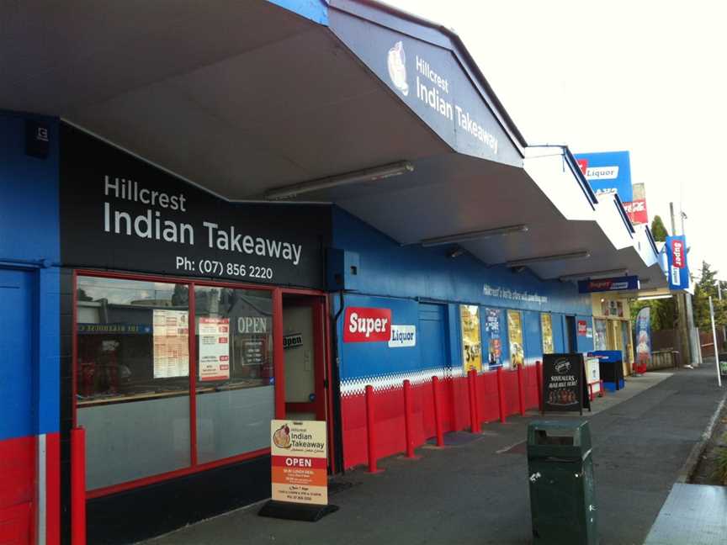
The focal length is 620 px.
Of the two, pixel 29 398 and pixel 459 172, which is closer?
pixel 29 398

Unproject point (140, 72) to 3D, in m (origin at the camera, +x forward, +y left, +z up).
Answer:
(4.41, 1.58, 1.42)

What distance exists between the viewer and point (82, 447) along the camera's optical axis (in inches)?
192

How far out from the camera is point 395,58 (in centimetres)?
510

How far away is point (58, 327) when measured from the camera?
201 inches

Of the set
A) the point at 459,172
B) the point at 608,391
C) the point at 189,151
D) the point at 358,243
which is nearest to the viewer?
the point at 189,151

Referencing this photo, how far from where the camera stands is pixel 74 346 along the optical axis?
522 cm

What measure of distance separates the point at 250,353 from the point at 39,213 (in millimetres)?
2909

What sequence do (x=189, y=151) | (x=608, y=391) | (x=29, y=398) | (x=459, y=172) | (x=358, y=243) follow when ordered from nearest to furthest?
(x=29, y=398) < (x=189, y=151) < (x=459, y=172) < (x=358, y=243) < (x=608, y=391)

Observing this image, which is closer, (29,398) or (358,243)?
(29,398)

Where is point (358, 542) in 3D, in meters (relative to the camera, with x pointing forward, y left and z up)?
(5.50, 0.05, -2.39)

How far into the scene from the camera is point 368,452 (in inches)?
332

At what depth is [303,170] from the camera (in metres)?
6.70

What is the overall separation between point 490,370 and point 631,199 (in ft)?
37.2

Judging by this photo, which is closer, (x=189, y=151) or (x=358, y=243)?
(x=189, y=151)

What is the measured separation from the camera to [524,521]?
5.92 m

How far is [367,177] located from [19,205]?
3359 millimetres

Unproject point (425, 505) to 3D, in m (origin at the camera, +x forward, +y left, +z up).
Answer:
(6.58, -0.65, -2.47)

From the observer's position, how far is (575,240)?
12359 millimetres

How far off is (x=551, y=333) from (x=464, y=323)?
21.1 feet

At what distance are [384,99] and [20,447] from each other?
3966 millimetres

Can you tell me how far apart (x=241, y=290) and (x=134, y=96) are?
286 centimetres

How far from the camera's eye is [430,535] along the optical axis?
5.64 meters
